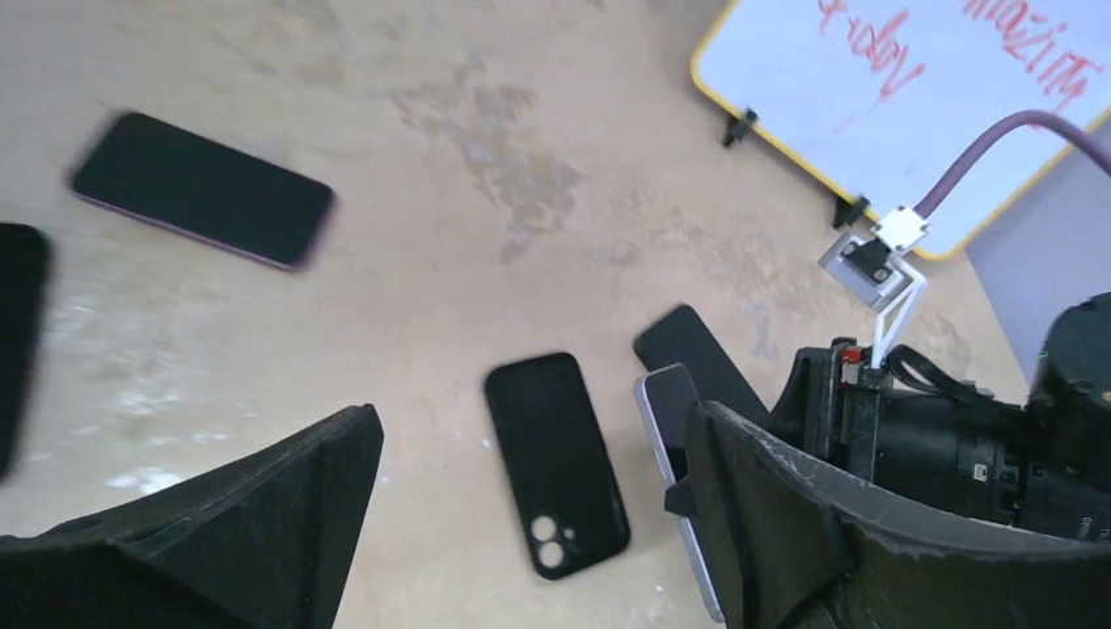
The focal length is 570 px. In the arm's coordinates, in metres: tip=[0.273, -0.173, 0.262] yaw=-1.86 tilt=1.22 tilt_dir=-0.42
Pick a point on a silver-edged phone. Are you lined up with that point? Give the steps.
Silver-edged phone: at (664, 392)
Spot straight below the gripper: (420, 487)
Gap right in the picture: about 0.130 m
Gap up in the picture: about 0.052 m
Picture right, in the arm's axes = (cos(yaw), sin(yaw)) = (cos(-1.86), sin(-1.86)) = (-0.285, -0.958)
Picture up, in the arm's axes = (-sin(yaw), cos(yaw)) = (0.958, -0.285)
Move = gap right * picture right + gap up * picture up = 0.130 * (-0.285, -0.958) + 0.052 * (0.958, -0.285) = (0.013, -0.139) m
New position = tip + move = (0.273, -0.173) + (0.013, -0.139) = (0.286, -0.312) m
Length of the move = sqrt(0.013^2 + (-0.139)^2) = 0.140 m
Lined up (within 0.02 m)? 0.140 >= 0.02, so no
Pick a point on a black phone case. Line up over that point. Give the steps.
Black phone case: at (676, 340)
Spot straight below the gripper: (420, 487)
Gap right in the picture: about 0.198 m
Gap up in the picture: about 0.123 m
Picture right, in the arm's axes = (cos(yaw), sin(yaw)) = (cos(-1.86), sin(-1.86)) = (-0.285, -0.958)
Picture up, in the arm's axes = (-sin(yaw), cos(yaw)) = (0.958, -0.285)
Move = gap right * picture right + gap up * picture up = 0.198 * (-0.285, -0.958) + 0.123 * (0.958, -0.285) = (0.061, -0.225) m
New position = tip + move = (0.273, -0.173) + (0.061, -0.225) = (0.334, -0.398) m
Length of the move = sqrt(0.061^2 + (-0.225)^2) = 0.233 m
Lined up to begin with (within 0.02 m)? 0.233 >= 0.02, so no
